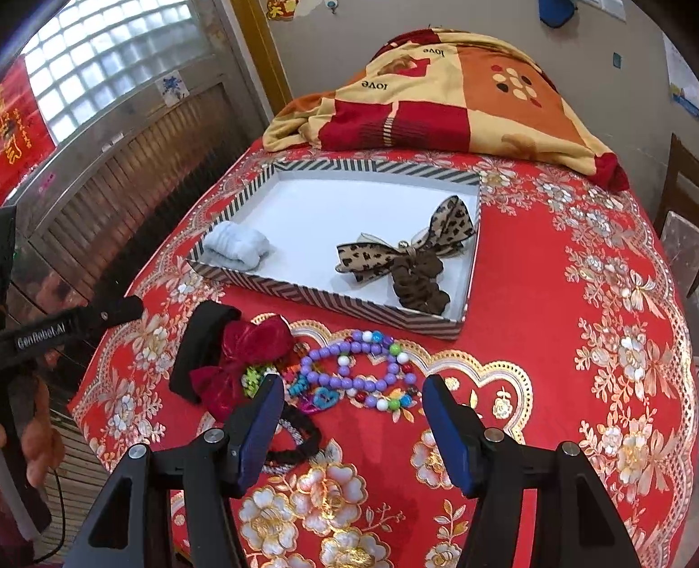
* **the point at (199, 356)-the point at (371, 450) closer to camera:** the point at (371, 450)
* **the point at (134, 366) camera distance:** 27.6 centimeters
* **distant one of the point at (495, 387), the point at (114, 234):** the point at (114, 234)
* **estimated depth of the point at (246, 520):** 15.5 centimeters
* **the point at (583, 367) distance to camera:** 17.8 centimeters
* **direct distance the point at (246, 520)–the point at (199, 356):** 15.8 centimeters
* **range the point at (495, 387) to the point at (371, 450):** 11.1 centimeters
